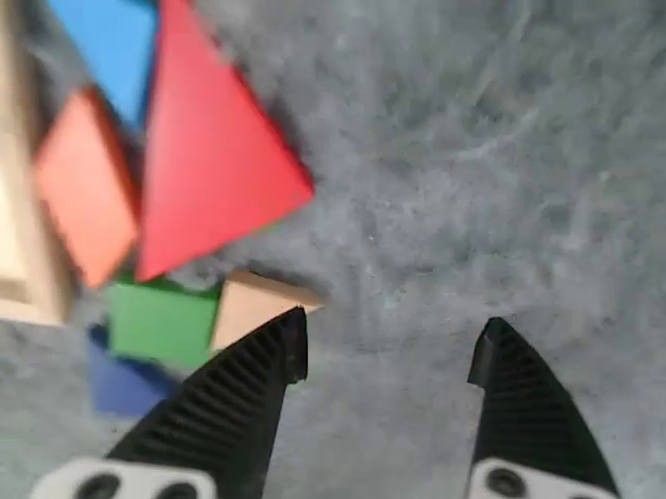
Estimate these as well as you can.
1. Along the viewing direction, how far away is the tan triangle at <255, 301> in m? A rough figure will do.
0.17 m
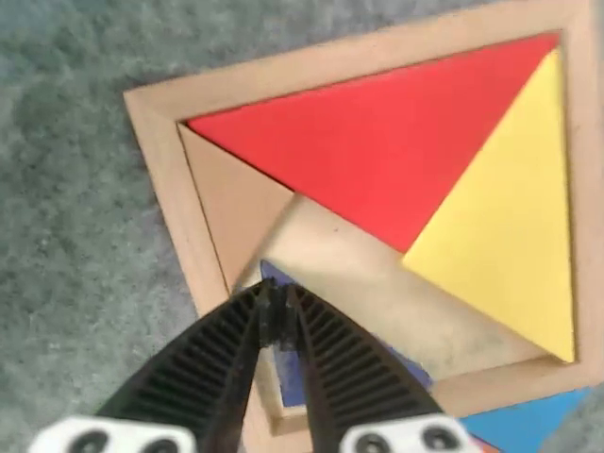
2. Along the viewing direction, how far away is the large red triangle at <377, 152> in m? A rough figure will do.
0.12 m
